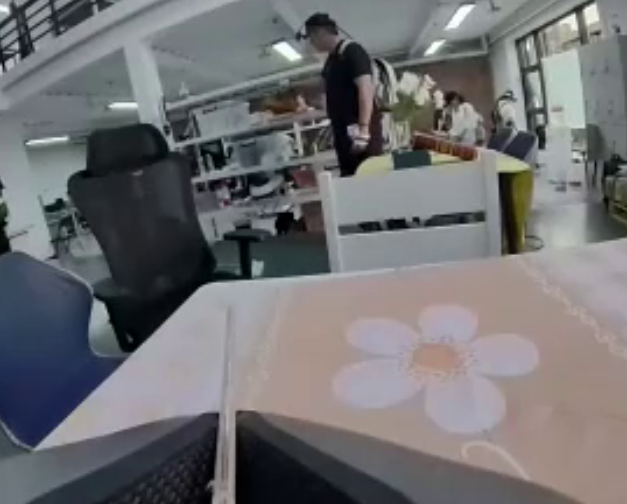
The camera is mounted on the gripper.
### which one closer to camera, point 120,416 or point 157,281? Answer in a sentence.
Point 120,416 is in front.

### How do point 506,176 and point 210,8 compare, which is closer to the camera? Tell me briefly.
Point 506,176.

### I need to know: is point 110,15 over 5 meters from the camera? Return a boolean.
False

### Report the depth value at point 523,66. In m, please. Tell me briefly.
Roughly 5.31 meters.

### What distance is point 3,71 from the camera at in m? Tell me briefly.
Maybe 3.42 meters.

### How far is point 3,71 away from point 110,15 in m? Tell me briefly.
2.41 meters

